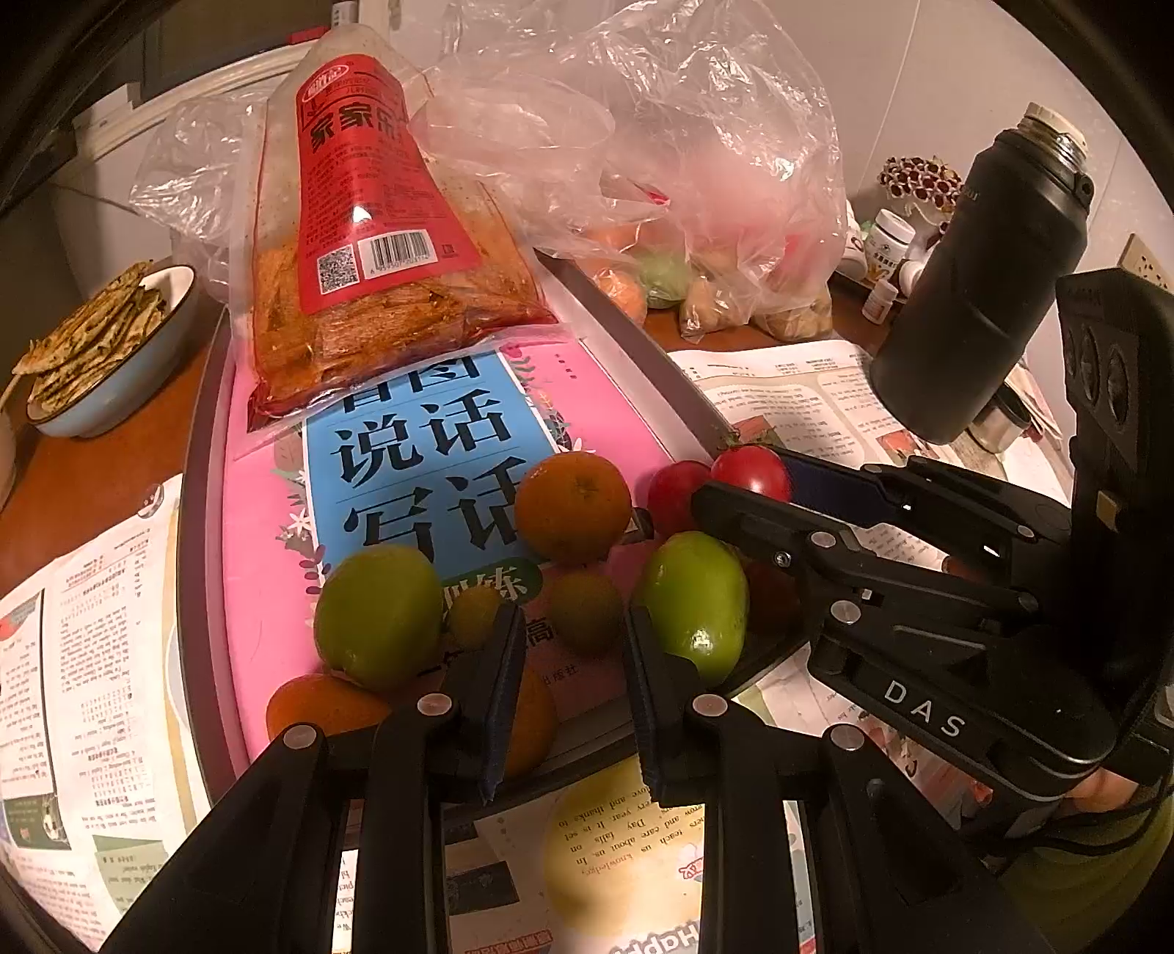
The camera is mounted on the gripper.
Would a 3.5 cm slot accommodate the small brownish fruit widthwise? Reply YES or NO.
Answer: YES
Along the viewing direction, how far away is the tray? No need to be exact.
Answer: ~14 cm
